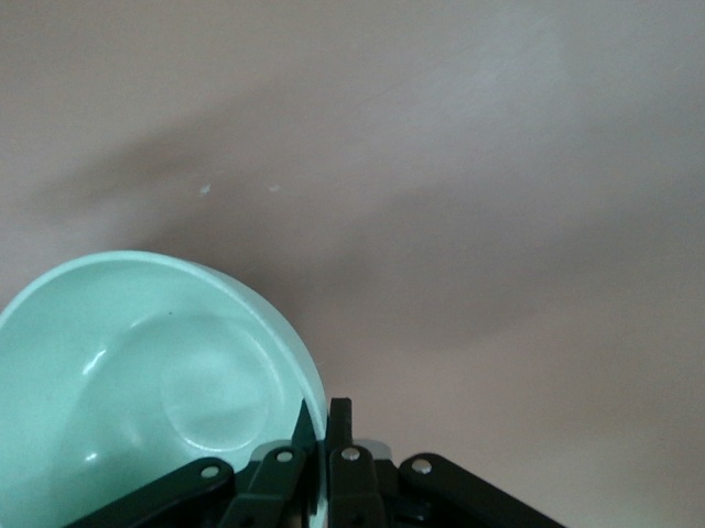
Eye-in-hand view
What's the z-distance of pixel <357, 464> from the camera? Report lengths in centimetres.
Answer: 11.2 cm.
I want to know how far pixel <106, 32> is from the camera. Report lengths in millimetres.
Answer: 314 mm.
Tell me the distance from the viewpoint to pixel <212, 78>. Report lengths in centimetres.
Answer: 32.5 cm.
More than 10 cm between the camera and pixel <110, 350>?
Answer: Yes.
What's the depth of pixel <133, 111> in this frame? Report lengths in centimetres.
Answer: 32.1 cm.
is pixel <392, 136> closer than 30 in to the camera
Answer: Yes.
